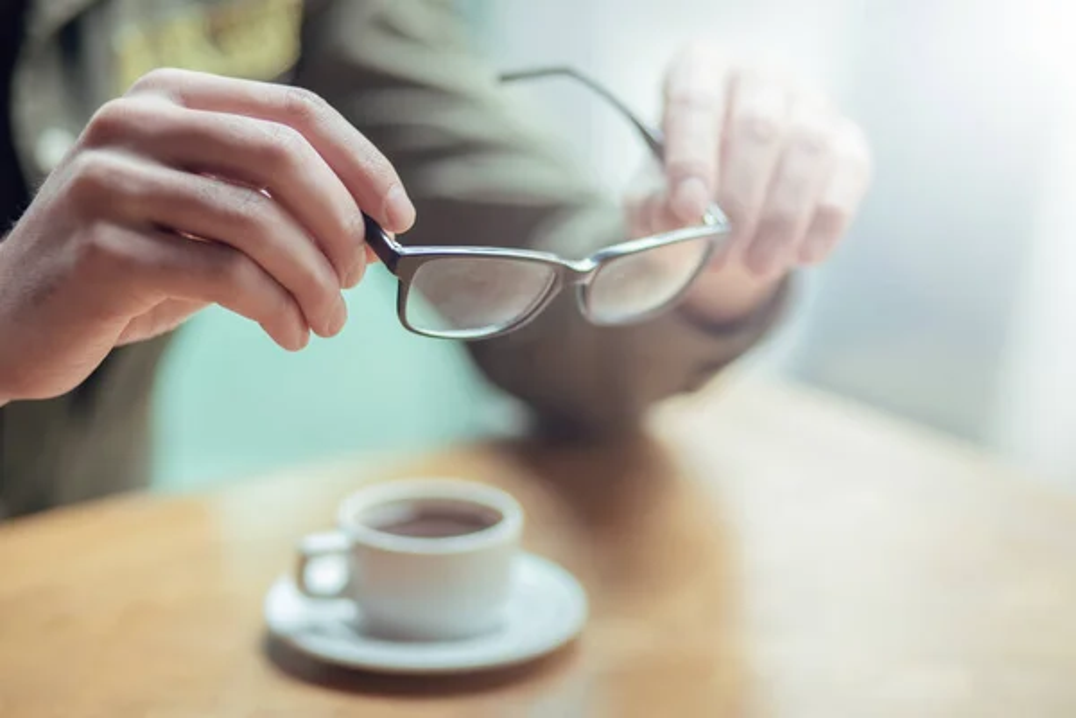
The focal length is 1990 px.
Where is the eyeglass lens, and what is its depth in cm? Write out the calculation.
Pixel: (474, 293)
Edge pixels: (406, 306), (555, 279)
Span in the image = sqrt((555 - 406)^2 + (306 - 279)^2) = 151 px
Actual span: about 5.6 cm
Distance from the camera = focal length * actual span / span in the image = 1990 * 5.6 / 151 = 73.8 cm
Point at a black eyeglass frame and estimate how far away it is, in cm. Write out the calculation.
Pixel: (551, 261)
Edge pixels: (400, 282), (712, 203)
Span in the image = sqrt((712 - 400)^2 + (282 - 203)^2) = 322 px
Actual span: about 12.1 cm
Distance from the camera = focal length * actual span / span in the image = 1990 * 12.1 / 322 = 74.8 cm
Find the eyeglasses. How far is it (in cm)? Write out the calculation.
Pixel: (542, 273)
Edge pixels: (399, 295), (728, 230)
Span in the image = sqrt((728 - 399)^2 + (295 - 230)^2) = 335 px
Actual span: about 12.6 cm
Distance from the camera = focal length * actual span / span in the image = 1990 * 12.6 / 335 = 74.8 cm
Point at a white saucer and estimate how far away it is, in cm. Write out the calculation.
Pixel: (513, 643)
Edge pixels: (273, 632), (585, 618)
Span in the image = sqrt((585 - 273)^2 + (632 - 618)^2) = 312 px
Actual span: about 13.3 cm
Distance from the camera = focal length * actual span / span in the image = 1990 * 13.3 / 312 = 84.8 cm
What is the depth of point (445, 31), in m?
1.022
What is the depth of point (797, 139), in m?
0.880
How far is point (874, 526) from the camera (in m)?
0.999
